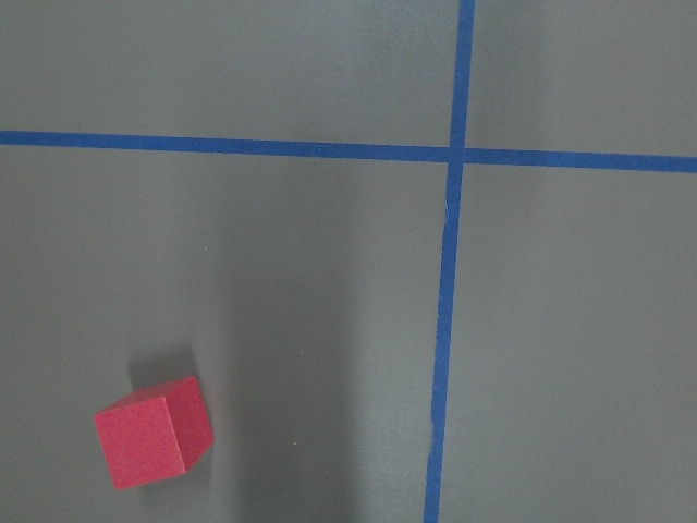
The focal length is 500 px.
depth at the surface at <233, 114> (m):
0.35
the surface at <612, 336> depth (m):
0.34
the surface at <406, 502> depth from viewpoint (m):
0.36
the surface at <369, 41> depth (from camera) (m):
0.34
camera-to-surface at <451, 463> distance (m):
0.35
